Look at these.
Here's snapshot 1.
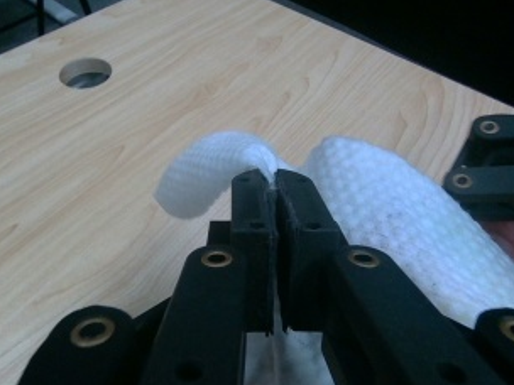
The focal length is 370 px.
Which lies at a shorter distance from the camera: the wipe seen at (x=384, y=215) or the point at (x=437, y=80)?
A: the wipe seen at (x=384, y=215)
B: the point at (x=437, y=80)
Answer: A: the wipe seen at (x=384, y=215)
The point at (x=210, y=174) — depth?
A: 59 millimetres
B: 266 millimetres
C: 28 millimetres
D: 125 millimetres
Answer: D: 125 millimetres
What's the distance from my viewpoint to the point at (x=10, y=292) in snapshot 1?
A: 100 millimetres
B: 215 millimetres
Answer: B: 215 millimetres
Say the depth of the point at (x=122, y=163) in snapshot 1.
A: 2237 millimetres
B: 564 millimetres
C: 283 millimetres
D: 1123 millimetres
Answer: C: 283 millimetres
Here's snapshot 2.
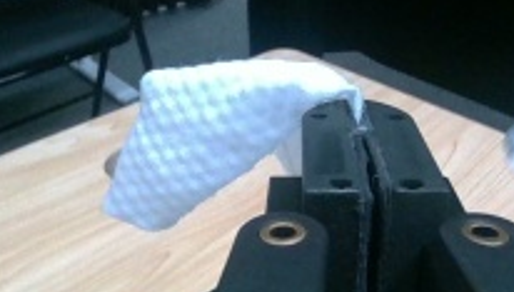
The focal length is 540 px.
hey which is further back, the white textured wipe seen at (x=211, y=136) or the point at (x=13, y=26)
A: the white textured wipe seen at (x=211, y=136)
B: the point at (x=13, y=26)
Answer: B: the point at (x=13, y=26)
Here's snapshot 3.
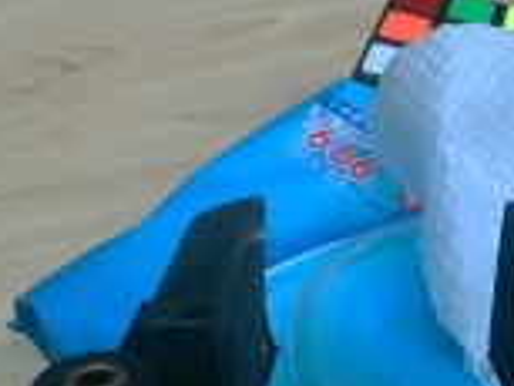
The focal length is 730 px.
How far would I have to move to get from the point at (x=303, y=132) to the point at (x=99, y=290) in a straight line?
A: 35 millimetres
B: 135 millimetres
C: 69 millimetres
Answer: C: 69 millimetres
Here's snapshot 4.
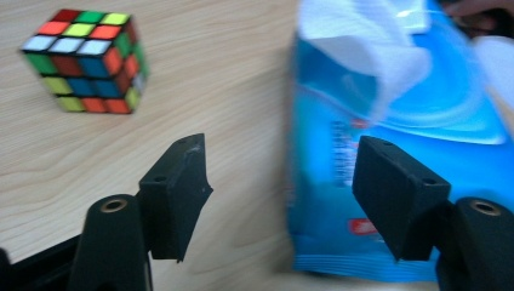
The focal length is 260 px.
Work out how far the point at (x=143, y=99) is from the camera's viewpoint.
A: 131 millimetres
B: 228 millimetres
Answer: B: 228 millimetres
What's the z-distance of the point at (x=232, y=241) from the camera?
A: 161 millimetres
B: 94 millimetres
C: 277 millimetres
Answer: A: 161 millimetres
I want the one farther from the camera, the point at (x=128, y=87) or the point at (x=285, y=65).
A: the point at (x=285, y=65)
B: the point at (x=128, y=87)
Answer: A: the point at (x=285, y=65)
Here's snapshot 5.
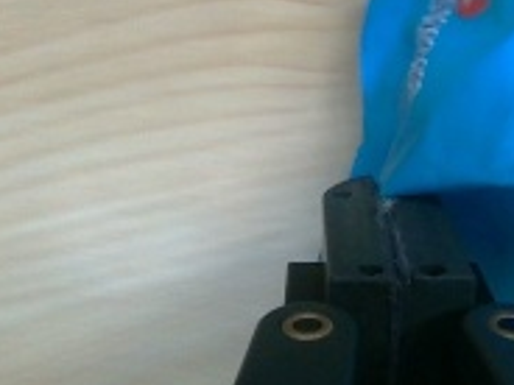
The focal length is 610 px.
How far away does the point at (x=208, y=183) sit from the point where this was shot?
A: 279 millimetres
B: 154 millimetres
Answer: B: 154 millimetres
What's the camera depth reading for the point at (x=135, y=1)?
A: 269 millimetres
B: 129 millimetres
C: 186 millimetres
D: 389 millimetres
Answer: C: 186 millimetres
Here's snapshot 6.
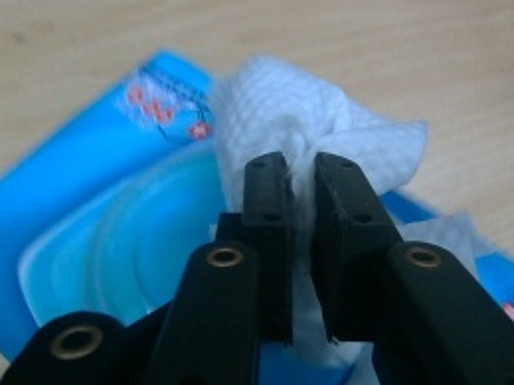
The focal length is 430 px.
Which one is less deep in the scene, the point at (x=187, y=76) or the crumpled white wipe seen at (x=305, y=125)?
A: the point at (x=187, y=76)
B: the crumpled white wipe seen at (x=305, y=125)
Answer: B: the crumpled white wipe seen at (x=305, y=125)
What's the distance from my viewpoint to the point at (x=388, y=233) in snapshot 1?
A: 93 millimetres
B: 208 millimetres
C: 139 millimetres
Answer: A: 93 millimetres
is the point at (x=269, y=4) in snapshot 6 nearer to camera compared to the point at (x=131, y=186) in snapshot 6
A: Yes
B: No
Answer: B: No
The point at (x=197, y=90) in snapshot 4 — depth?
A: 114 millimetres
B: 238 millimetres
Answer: B: 238 millimetres
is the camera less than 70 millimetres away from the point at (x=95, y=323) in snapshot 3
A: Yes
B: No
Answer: B: No
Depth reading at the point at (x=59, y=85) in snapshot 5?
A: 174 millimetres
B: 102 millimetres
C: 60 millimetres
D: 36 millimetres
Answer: A: 174 millimetres
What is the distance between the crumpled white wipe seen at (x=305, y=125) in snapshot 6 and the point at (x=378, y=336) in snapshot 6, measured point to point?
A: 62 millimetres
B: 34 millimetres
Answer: A: 62 millimetres
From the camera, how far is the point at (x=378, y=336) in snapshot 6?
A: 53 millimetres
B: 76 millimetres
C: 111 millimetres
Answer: B: 76 millimetres
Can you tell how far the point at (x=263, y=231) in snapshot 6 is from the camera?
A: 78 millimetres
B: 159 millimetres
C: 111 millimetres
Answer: A: 78 millimetres
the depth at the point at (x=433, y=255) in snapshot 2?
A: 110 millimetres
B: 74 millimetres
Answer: B: 74 millimetres
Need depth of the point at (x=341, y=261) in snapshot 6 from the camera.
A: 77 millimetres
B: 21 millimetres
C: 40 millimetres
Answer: A: 77 millimetres
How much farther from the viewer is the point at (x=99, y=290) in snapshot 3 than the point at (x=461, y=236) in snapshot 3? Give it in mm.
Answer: 23 millimetres
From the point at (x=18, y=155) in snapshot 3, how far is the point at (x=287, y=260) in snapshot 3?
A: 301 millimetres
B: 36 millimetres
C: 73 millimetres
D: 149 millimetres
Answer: D: 149 millimetres
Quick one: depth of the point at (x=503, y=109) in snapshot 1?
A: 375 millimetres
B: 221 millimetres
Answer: A: 375 millimetres
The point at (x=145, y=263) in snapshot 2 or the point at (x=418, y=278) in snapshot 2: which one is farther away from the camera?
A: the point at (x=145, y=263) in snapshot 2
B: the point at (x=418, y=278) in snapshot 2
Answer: A: the point at (x=145, y=263) in snapshot 2
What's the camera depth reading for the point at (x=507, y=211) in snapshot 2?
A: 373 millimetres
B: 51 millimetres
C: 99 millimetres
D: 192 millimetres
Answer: A: 373 millimetres
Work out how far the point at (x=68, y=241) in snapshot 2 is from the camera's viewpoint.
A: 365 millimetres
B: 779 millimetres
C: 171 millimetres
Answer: A: 365 millimetres
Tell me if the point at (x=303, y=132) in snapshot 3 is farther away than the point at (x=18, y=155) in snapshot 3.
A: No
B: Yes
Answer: A: No
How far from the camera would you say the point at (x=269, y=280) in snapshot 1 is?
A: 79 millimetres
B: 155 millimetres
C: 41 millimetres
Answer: A: 79 millimetres
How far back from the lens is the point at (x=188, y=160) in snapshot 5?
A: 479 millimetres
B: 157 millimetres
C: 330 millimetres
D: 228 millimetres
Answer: B: 157 millimetres
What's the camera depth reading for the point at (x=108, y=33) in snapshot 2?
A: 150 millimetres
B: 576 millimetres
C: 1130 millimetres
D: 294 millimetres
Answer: C: 1130 millimetres
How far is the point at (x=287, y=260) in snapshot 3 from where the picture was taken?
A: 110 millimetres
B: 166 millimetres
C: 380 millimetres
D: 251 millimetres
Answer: B: 166 millimetres
